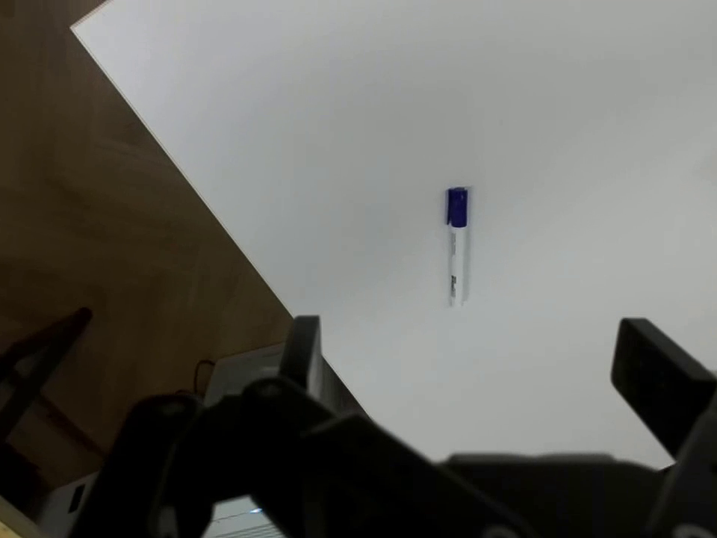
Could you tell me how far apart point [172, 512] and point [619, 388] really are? about 12.7 cm
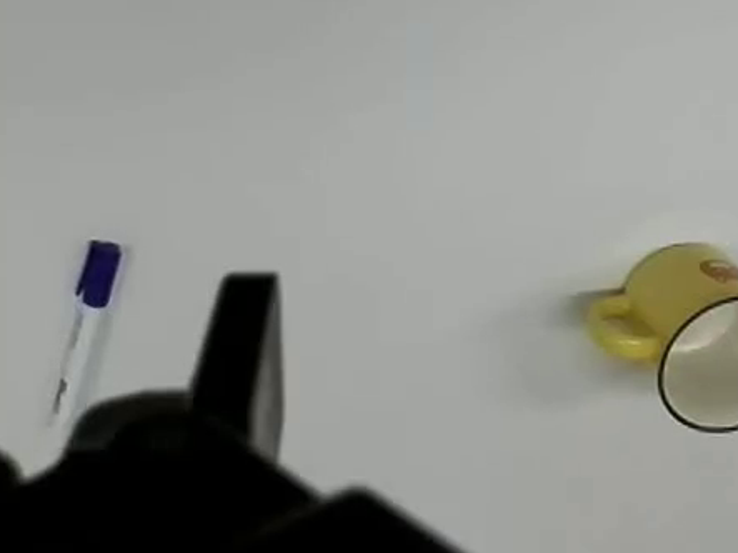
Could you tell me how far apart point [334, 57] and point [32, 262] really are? about 21.6 cm
